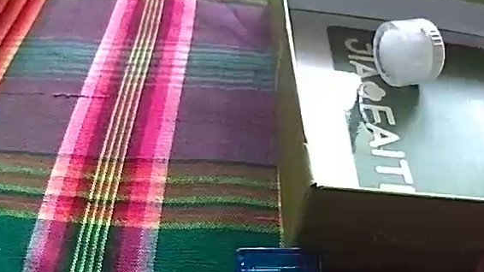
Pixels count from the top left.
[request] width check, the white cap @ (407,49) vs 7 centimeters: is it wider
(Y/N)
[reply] N
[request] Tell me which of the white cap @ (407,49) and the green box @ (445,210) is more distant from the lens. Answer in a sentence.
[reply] Out of the white cap @ (407,49) and the green box @ (445,210), the one further from the camera is the white cap.
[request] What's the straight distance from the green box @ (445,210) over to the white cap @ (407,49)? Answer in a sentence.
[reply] Between the green box @ (445,210) and the white cap @ (407,49), the distance is 3.5 inches.
